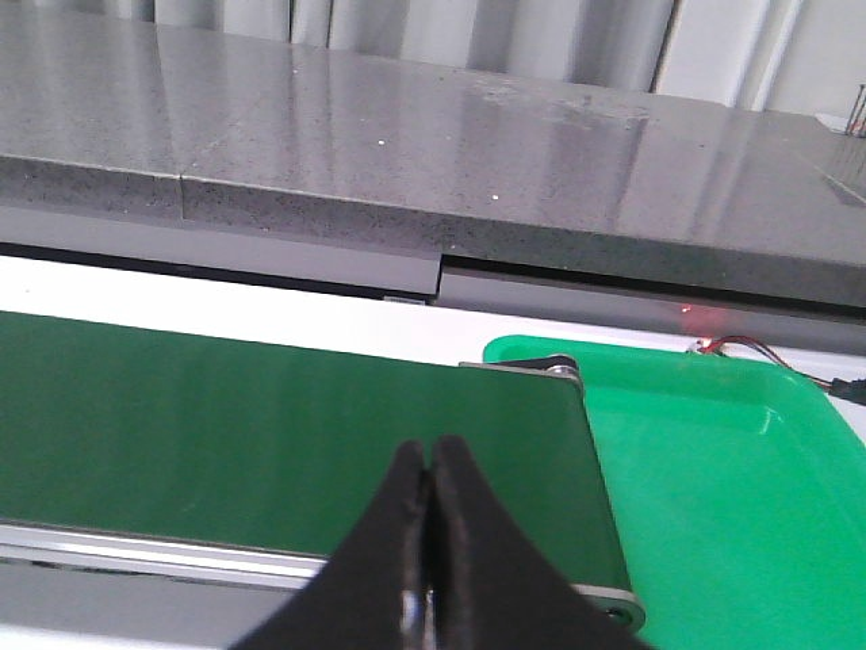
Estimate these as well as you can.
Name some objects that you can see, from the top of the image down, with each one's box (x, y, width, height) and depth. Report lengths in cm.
dark green board: [0, 313, 629, 276]; 33.1 cm
green plastic tray: [484, 336, 382, 314]; 45.2 cm

